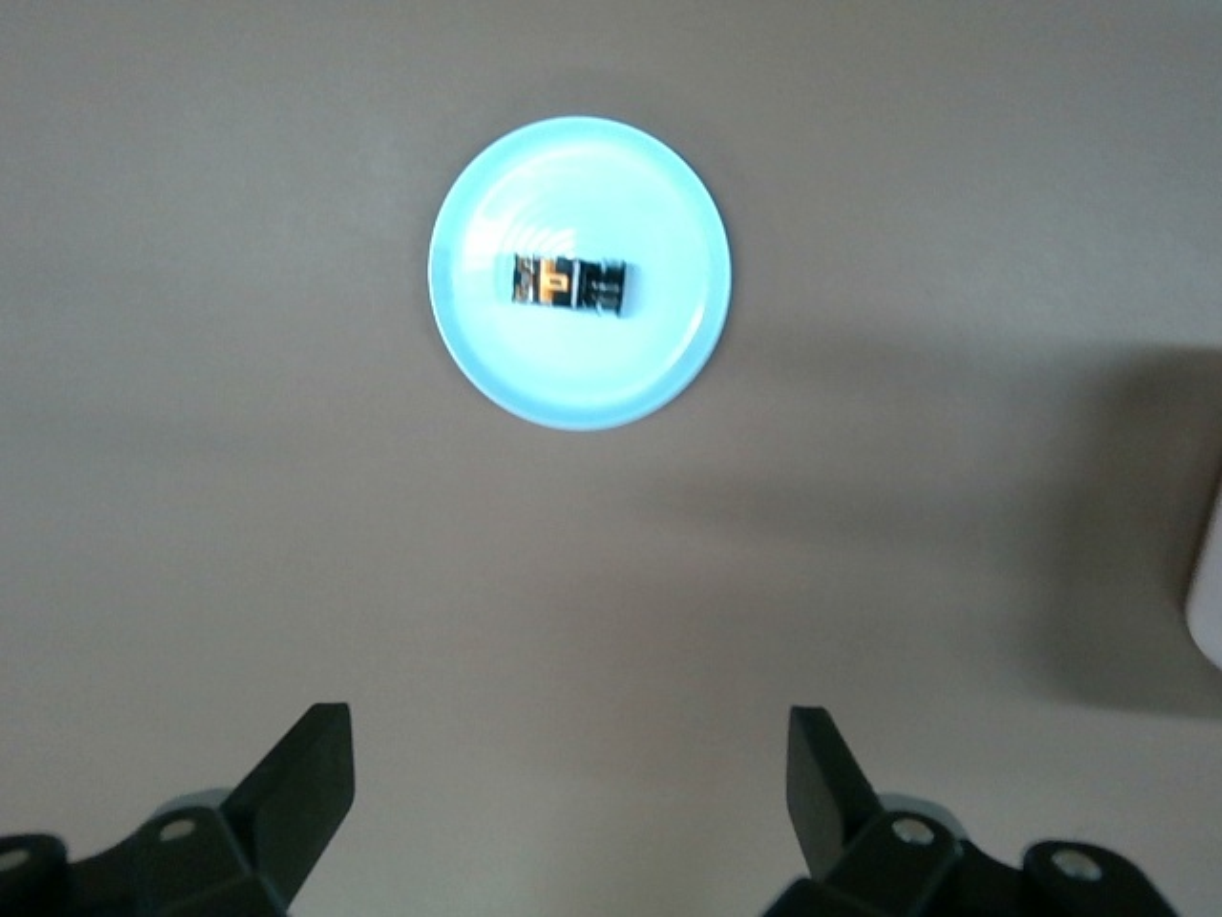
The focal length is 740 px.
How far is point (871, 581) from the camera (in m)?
0.511
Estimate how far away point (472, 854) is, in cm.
57.5
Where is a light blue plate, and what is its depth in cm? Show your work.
Pixel: (592, 190)
Endpoints: (580, 117), (580, 428)
Size in the image = 428 - 117 = 311 px
Physical size ≈ 18.8 cm
Distance from the camera = focal length * physical size / size in the image = 740 * 18.8 / 311 = 44.7 cm
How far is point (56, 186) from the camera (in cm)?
46.6
